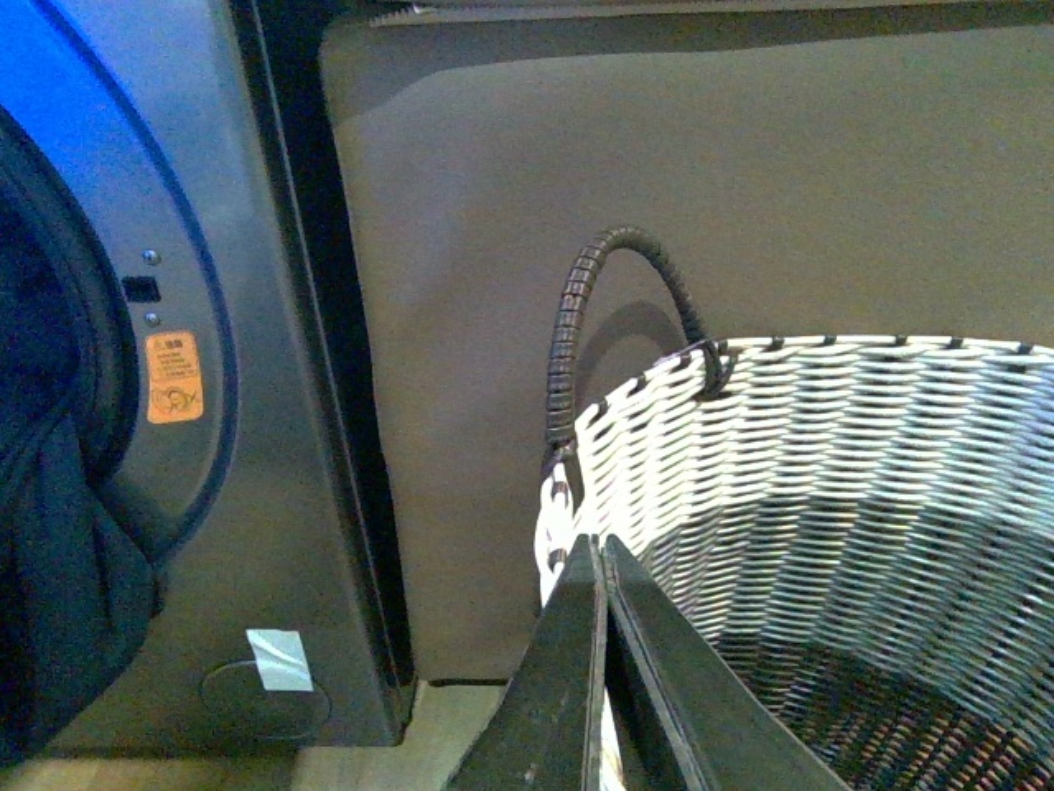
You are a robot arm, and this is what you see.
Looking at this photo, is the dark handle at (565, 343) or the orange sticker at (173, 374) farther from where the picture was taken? The orange sticker sits farther back.
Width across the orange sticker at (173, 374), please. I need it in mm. Around 36 millimeters across.
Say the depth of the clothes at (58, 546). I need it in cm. The camera is 42.7 centimeters from the clothes at (58, 546).
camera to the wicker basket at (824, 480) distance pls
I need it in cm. Somewhere near 44.9 centimeters.
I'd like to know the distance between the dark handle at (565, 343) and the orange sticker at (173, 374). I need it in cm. Best guess: 27.4 centimeters.
